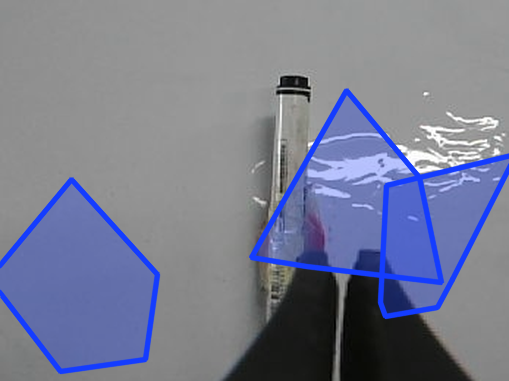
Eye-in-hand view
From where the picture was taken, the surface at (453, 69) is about 34.3 cm away.
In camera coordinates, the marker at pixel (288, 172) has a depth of 32.9 cm.
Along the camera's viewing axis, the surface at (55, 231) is 33.5 cm out.
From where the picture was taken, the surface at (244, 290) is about 33.6 cm away.
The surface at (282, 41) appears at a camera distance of 34.2 cm.
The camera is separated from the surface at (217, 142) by 33.9 cm.
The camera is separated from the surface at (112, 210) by 33.6 cm.
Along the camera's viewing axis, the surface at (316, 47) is 34.2 cm out.
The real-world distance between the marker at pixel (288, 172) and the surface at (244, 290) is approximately 5.7 cm.
